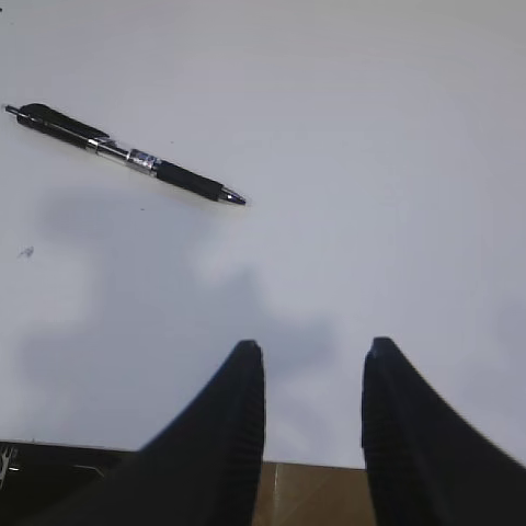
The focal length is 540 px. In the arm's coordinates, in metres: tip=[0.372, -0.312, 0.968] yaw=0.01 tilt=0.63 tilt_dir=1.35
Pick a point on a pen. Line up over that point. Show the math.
Pen: at (35, 115)
Spot straight below the gripper: (248, 349)
Offset right in the picture ≈ -0.124 m
Offset up in the picture ≈ 0.133 m
Picture right, in the arm's axes = (cos(yaw), sin(yaw)) = (cos(0.01), sin(0.01)) = (1.000, 0.010)
Picture up, in the arm's axes = (-sin(yaw), cos(yaw)) = (-0.010, 1.000)
Move = offset right × picture right + offset up × picture up = -0.124 × (1.000, 0.010) + 0.133 × (-0.010, 1.000) = (-0.125, 0.132) m
Goal = tip + move = (0.372, -0.312) + (-0.125, 0.132) = (0.247, -0.180) m
Distance to move = √((-0.125)² + 0.132²) = 0.182 m
Lined up already (within 0.02 m)? 0.182 ≥ 0.02, so no
